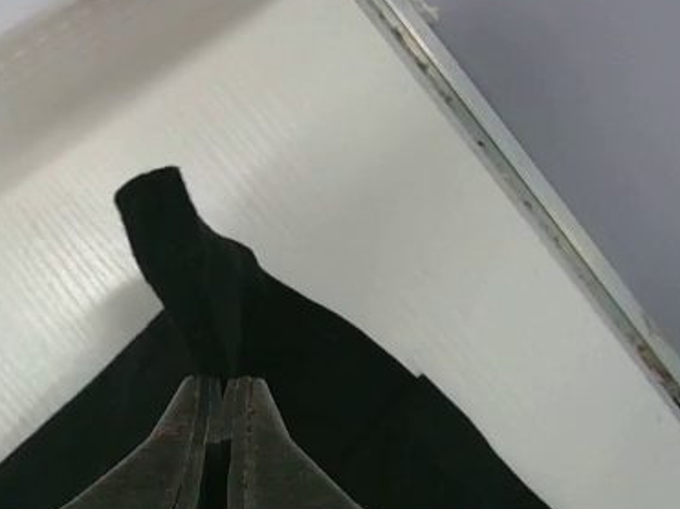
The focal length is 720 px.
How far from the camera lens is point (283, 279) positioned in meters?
0.292

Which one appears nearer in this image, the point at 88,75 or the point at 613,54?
the point at 88,75

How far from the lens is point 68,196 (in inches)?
10.52

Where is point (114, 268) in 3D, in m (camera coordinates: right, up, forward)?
(-0.086, -0.005, 0.268)

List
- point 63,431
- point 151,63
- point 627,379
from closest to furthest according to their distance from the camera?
point 63,431 → point 151,63 → point 627,379

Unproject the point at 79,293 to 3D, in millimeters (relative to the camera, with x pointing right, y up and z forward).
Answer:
(-98, -15, 262)

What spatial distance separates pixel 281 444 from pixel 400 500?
0.658 feet

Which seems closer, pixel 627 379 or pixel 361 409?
pixel 361 409

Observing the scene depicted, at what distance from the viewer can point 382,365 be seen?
296 mm

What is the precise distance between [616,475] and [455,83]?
0.198 metres

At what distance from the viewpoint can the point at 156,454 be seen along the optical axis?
0.095 metres

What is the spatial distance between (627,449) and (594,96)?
0.529ft

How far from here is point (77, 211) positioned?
10.52 inches

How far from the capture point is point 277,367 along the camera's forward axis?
0.281 metres

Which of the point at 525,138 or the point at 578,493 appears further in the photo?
the point at 525,138

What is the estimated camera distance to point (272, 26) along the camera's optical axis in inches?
12.22

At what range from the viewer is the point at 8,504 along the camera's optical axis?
0.236 meters

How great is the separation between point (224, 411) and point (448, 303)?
0.211 meters

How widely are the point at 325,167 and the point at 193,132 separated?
0.187 feet

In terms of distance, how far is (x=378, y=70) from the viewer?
0.325 m

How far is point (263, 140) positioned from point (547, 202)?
0.492ft

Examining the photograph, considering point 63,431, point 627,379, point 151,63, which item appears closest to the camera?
point 63,431

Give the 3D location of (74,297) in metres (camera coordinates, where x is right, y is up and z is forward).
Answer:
(-0.100, -0.016, 0.261)
